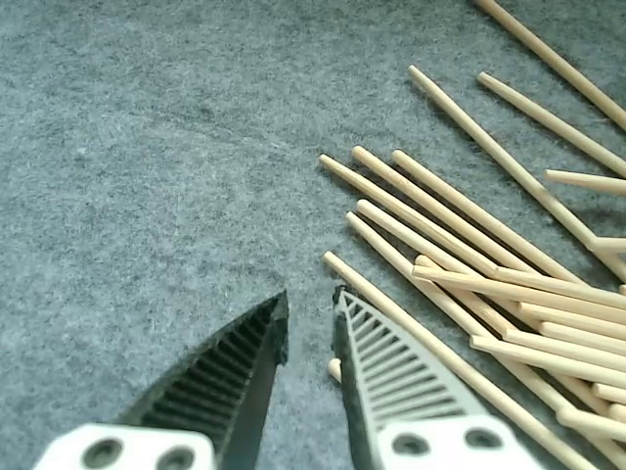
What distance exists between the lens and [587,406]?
14.7 cm

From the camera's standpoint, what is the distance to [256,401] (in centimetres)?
10.5

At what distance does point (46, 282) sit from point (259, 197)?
91 mm

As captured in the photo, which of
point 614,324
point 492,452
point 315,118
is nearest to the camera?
point 492,452

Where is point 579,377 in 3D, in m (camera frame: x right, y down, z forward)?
(0.088, 0.047, 0.147)

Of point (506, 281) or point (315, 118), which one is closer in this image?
point (506, 281)

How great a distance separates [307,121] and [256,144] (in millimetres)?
26

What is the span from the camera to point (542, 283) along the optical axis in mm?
158

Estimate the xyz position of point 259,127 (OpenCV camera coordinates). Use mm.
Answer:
(-25, -49, 203)

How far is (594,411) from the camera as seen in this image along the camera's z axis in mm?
146

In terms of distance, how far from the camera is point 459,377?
0.15 metres

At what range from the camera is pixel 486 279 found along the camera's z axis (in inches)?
6.23

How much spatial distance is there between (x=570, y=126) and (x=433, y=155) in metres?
0.06

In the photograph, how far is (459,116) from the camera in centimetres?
19.5

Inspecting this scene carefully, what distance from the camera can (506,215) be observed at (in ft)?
0.59

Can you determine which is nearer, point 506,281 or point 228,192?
point 506,281

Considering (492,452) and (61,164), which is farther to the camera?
(61,164)

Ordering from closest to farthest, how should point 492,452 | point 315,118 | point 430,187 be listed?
1. point 492,452
2. point 430,187
3. point 315,118

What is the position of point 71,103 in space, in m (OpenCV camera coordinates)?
(-0.118, -0.064, 0.216)

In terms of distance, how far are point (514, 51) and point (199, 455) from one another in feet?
0.72

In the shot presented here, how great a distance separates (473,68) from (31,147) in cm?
21.0

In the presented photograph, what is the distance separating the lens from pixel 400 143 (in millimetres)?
195

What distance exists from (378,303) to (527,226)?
0.227 ft
